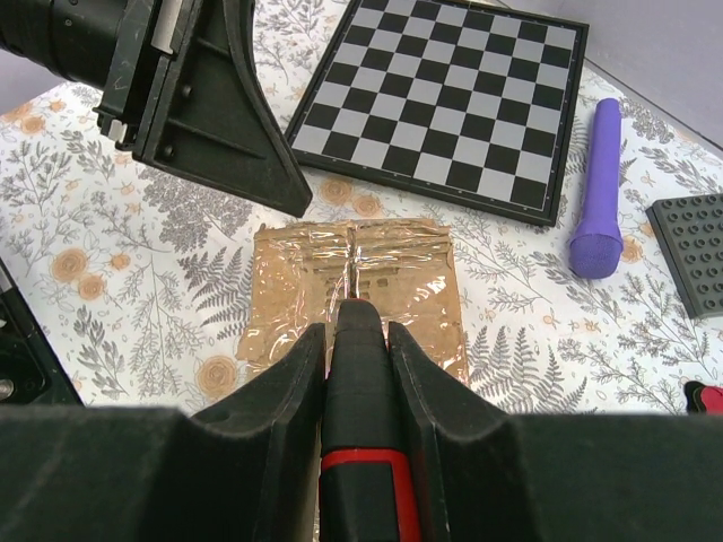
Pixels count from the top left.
Query: Nearer to camera: the spot at pixel 532,302, or the spot at pixel 259,347? Use a full sentence.
Result: Between the spot at pixel 259,347 and the spot at pixel 532,302, the nearer to the camera turns out to be the spot at pixel 259,347.
Query: Of the spot at pixel 473,388 and the spot at pixel 473,174, which one is farther from the camera? Use a full sentence.
Result: Looking at the spot at pixel 473,174 and the spot at pixel 473,388, the one further back is the spot at pixel 473,174.
Query: Tell me: the spot at pixel 414,364 or the spot at pixel 52,386, which is nearer the camera? Use a full sentence.
Result: Weighing the spot at pixel 414,364 against the spot at pixel 52,386 for camera distance, the nearer is the spot at pixel 414,364.
Query: I'd like the distance from the camera to the spot at pixel 276,58. Use a full sentence.
Result: The scene depth at the spot at pixel 276,58 is 0.592 m.
